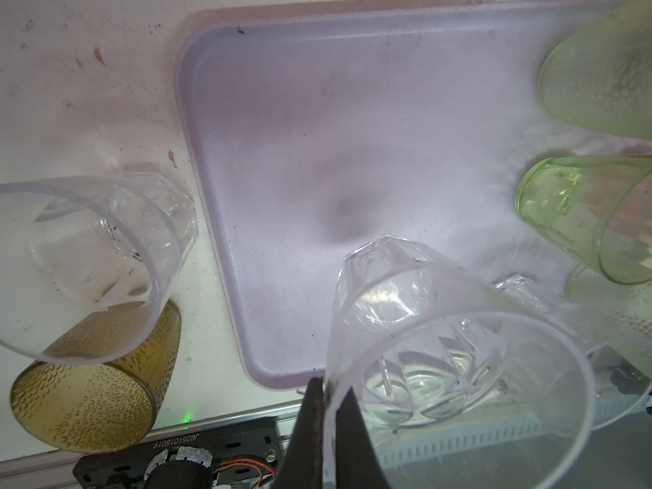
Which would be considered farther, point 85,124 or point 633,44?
point 85,124

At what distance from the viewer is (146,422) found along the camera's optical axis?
0.168m

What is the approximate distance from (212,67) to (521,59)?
0.206 metres

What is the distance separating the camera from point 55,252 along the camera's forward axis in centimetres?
15.4

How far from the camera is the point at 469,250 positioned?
238mm

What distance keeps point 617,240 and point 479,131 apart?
0.104 m

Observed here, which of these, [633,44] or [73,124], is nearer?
[633,44]

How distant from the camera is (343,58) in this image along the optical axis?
173 mm

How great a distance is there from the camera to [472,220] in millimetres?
227

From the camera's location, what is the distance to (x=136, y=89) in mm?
169

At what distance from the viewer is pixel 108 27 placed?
0.156m

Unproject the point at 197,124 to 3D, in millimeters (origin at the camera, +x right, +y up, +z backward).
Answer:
(-83, 73, -175)

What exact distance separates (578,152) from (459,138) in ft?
0.342

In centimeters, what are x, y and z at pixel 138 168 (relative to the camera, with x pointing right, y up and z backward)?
(-12.7, 4.8, -18.5)

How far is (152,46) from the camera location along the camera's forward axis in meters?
0.161

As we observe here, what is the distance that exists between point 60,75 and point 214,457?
329 mm

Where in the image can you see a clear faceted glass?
[441, 351]

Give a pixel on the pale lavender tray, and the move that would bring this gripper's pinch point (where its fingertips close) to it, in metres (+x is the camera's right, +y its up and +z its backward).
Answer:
[293,148], offset (-0.022, 0.112, -0.095)
